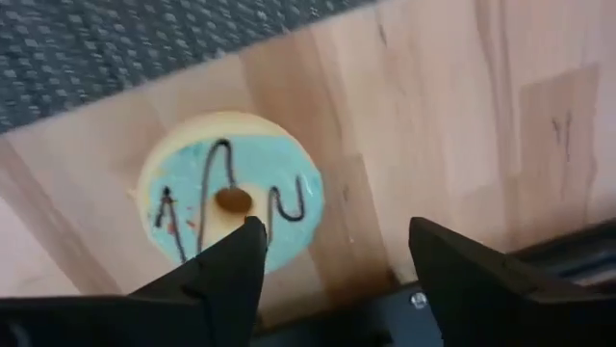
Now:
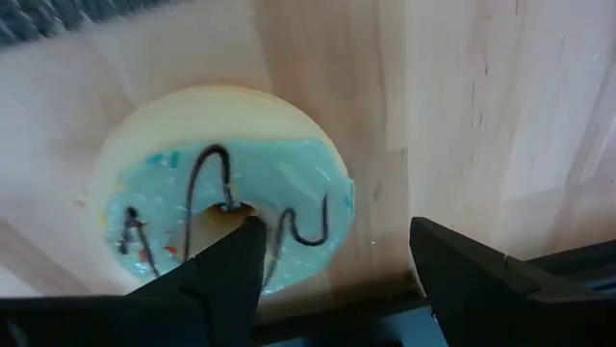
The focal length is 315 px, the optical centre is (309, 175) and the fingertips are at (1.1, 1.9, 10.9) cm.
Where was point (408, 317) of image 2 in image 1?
[395, 305]
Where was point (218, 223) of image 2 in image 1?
[223, 212]
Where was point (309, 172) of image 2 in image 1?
[285, 158]
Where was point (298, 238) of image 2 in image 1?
[283, 214]
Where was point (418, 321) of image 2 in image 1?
[403, 309]
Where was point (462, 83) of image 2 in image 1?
[389, 104]
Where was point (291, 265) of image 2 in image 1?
[281, 240]
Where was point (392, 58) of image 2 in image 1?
[336, 91]
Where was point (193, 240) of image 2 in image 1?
[207, 217]
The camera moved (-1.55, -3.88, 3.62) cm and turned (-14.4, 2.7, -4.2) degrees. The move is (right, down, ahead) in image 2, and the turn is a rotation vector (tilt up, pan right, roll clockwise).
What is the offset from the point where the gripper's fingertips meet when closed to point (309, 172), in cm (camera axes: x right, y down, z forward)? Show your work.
Same point in image 1: (285, 158)
Lens distortion: small
Without the rotation = (285, 158) rotated by (14.4, -2.7, 4.2) degrees = (273, 73)
Disparity in y = 73 − 172 = -99 px
Pixels from centre = 73 − 175 = -102 px
Depth = (focal length × move down − pixels from centre × move ahead) ÷ disparity = (315 × (-3.88) − (-102) × 3.62) ÷ (-99) = (-1222.2 − (-369.24)) ÷ (-99) = -852.96 ÷ (-99) = 8.6 cm
Right of the camera = (x − centre x) × depth ÷ focal length = (309 − 309) × 8.6 ÷ 315 = 0.0 cm
Down from the camera = (y − centre y) × depth ÷ focal length = (172 − 175) × 8.6 ÷ 315 = -0.1 cm
From the fingertips = (right, down, depth) − fingertips = (0.0, -0.1, 8.6) − (1.1, 1.9, 10.9) = (-1.1, -2.0, -2.3) cm
Is that point where the fingertips would close? no
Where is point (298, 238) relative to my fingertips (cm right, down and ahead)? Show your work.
Same point in image 1: (283, 214)
Lens distortion: small
Without the rotation = (283, 214) rotated by (14.4, -2.7, 4.2) degrees = (268, 132)
Disparity in y = 132 − 238 = -106 px
Pixels from centre = 132 − 175 = -43 px
Depth = (focal length × move down − pixels from centre × move ahead) ÷ disparity = (315 × (-3.88) − (-43) × 3.62) ÷ (-106) = (-1222.2 − (-155.66)) ÷ (-106) = -1066.54 ÷ (-106) = 10.1 cm
Right of the camera = (x − centre x) × depth ÷ focal length = (298 − 309) × 10.1 ÷ 315 = -0.4 cm
Down from the camera = (y − centre y) × depth ÷ focal length = (238 − 175) × 10.1 ÷ 315 = 2.0 cm
From the fingertips = (right, down, depth) − fingertips = (-0.4, 2.0, 10.1) − (1.1, 1.9, 10.9) = (-1.5, 0.1, -0.8) cm
Is that point where the fingertips would close? yes
